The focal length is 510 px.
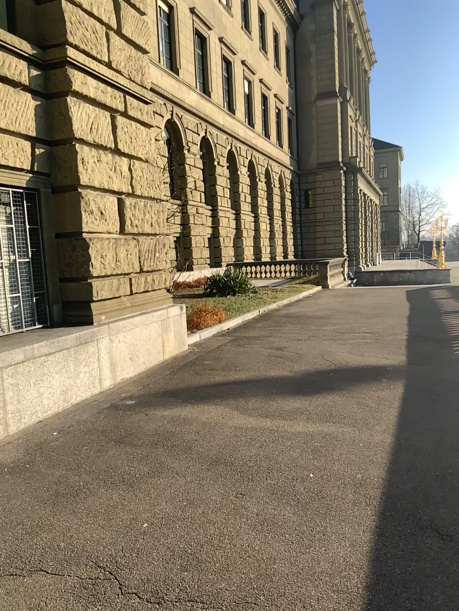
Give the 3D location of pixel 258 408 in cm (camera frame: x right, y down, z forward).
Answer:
(28, 101, 470)

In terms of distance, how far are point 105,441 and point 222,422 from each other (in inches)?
39.0

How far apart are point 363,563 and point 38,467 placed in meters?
2.27

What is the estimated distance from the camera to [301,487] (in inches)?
128

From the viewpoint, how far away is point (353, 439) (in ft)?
13.1

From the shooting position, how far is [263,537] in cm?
270

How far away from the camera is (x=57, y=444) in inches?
156

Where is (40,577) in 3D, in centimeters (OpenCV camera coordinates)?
(-89, 132, 240)

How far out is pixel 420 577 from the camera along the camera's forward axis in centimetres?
237

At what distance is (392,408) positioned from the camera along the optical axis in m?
4.66

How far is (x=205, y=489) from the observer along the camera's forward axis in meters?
3.23

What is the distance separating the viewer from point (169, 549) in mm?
2604

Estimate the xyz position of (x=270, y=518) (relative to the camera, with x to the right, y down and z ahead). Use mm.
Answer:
(237, 1247, 2887)

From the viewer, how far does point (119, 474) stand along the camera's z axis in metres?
3.43

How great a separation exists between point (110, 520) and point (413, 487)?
189cm
